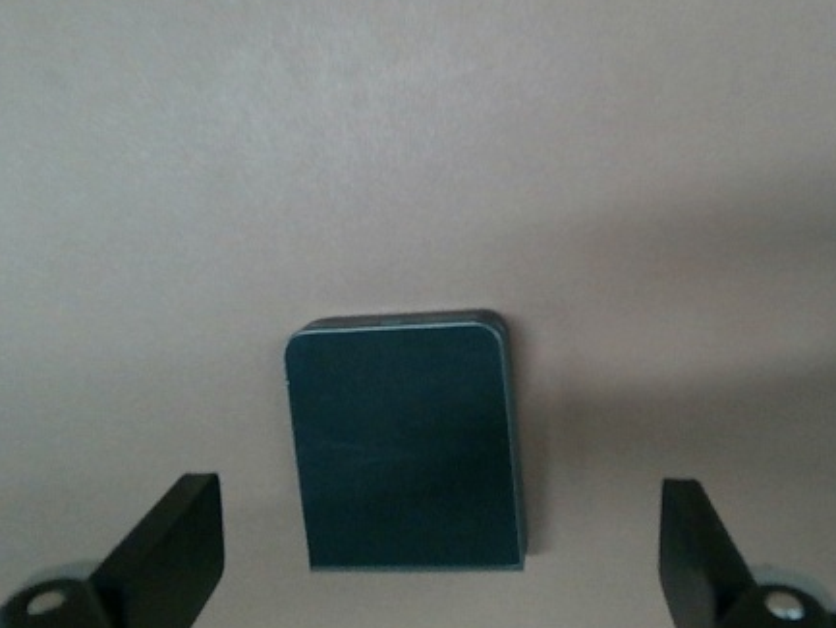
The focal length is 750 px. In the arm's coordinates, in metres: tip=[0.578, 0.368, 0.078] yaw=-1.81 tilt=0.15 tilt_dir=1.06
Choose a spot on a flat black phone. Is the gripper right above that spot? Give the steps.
Flat black phone: pixel (406, 441)
Going straight down, the gripper lands at: (492, 401)
Gap right in the picture ≈ -0.028 m
Gap up in the picture ≈ -0.013 m
Picture right, in the arm's axes = (cos(yaw), sin(yaw)) = (cos(-1.81), sin(-1.81)) = (-0.237, -0.972)
Picture up, in the arm's axes = (-sin(yaw), cos(yaw)) = (0.972, -0.237)
Move = gap right × picture right + gap up × picture up = -0.028 × (-0.237, -0.972) + (-0.013) × (0.972, -0.237) = (-0.006, 0.030) m
Target = tip + move = (0.578, 0.368) + (-0.006, 0.030) = (0.572, 0.398) m
Distance to move = √((-0.006)² + 0.030²) = 0.031 m
Lined up (within 0.02 m)? 0.031 ≥ 0.02, so no
